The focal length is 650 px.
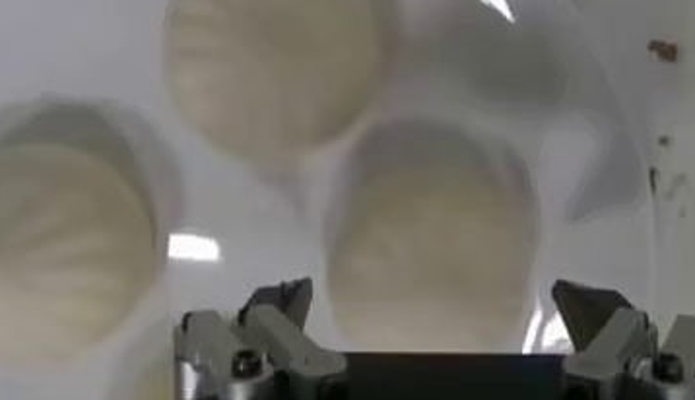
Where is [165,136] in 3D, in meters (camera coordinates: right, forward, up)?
(-0.070, 0.256, 0.025)

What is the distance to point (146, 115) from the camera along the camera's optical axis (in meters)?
0.26

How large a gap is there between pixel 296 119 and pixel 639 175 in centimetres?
13.8

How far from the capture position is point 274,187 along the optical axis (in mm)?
260

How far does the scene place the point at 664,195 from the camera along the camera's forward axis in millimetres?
265

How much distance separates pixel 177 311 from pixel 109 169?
0.06m

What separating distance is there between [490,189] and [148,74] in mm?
142

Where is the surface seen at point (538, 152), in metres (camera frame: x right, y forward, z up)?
(0.078, 0.254, 0.019)

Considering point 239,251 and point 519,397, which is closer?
point 519,397

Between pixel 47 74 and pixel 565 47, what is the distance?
0.20 m

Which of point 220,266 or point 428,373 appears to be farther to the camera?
point 220,266

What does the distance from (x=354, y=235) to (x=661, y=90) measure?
14.3 cm

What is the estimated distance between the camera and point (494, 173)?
0.26 m

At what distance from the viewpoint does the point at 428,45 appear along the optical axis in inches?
9.85

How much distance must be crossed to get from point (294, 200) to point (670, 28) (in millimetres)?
173

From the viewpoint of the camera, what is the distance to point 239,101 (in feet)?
0.83

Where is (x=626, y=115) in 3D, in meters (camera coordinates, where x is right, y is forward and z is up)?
(0.110, 0.243, 0.033)

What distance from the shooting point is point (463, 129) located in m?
0.26

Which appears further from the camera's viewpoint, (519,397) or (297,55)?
(297,55)

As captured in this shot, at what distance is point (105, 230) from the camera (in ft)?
0.80

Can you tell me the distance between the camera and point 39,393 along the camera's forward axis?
0.27 metres
